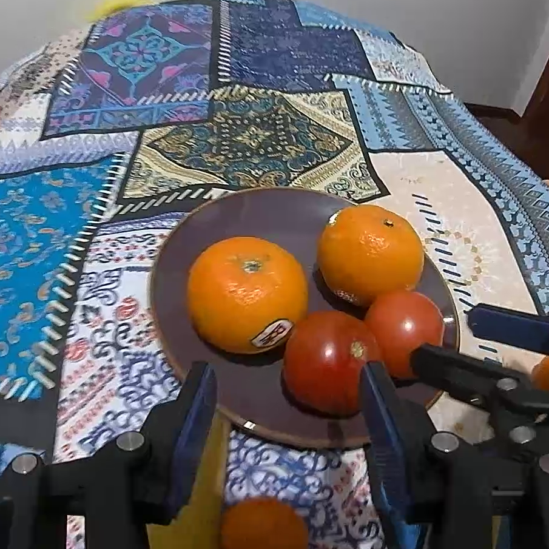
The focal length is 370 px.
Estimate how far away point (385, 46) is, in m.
0.497
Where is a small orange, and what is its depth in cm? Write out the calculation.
Location: (246, 285)
Endpoints: (187, 295), (307, 295)
Apparent size = 307 - 187 = 120 px
Real size ≈ 6.0 cm
Distance from the camera = focal length · real size / apparent size = 370 · 6.0 / 120 = 18.5 cm
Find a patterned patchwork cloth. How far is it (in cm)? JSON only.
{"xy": [3, 247], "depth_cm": 23.1}
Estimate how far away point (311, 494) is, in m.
0.157
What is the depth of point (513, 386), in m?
0.108
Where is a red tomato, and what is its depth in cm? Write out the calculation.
Location: (327, 350)
Endpoints: (309, 406), (349, 316)
Apparent size = √((349 - 309)² + (406 - 316)²) = 98 px
Real size ≈ 4.6 cm
Distance from the camera = focal length · real size / apparent size = 370 · 4.6 / 98 = 17.4 cm
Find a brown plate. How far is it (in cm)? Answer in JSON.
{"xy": [287, 216], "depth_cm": 27.2}
